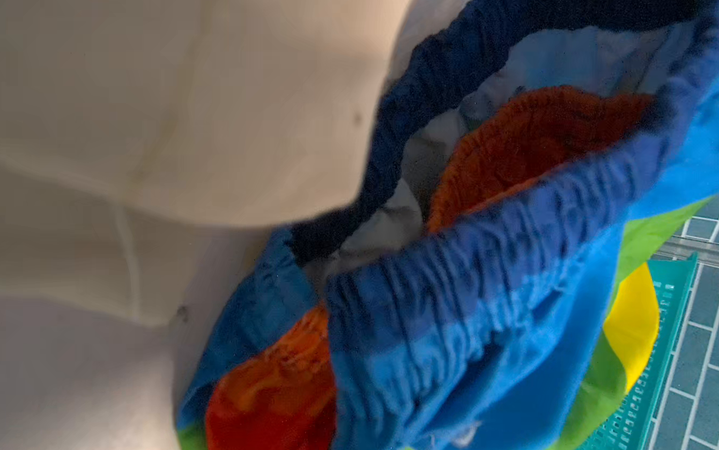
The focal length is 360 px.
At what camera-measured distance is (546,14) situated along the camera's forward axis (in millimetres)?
112

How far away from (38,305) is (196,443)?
0.055 m

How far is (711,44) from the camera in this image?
0.071m

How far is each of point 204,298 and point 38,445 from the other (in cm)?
4.0

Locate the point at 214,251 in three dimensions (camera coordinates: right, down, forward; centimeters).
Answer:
(-3.7, 0.6, 9.0)

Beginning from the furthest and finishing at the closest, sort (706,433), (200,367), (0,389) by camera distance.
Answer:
(706,433), (200,367), (0,389)

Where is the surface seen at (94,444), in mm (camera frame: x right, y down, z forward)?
(-60, 46, 79)

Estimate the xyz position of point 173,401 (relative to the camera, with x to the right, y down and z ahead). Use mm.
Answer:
(-48, 43, 92)

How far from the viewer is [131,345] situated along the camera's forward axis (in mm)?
81

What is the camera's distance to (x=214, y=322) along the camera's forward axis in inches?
3.76

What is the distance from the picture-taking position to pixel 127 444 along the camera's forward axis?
85 mm

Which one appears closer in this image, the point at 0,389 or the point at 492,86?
the point at 0,389

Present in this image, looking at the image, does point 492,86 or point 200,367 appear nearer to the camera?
point 200,367

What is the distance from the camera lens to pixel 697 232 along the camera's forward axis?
2.273 ft

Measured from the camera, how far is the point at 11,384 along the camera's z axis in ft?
0.216

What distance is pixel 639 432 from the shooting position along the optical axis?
0.483 m

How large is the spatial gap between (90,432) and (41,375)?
0.71 inches

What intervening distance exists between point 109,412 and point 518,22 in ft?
0.488

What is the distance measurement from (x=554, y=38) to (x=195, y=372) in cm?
13.8

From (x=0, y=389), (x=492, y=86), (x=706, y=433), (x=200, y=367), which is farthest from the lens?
(x=706, y=433)

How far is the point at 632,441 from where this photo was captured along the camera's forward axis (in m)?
0.488
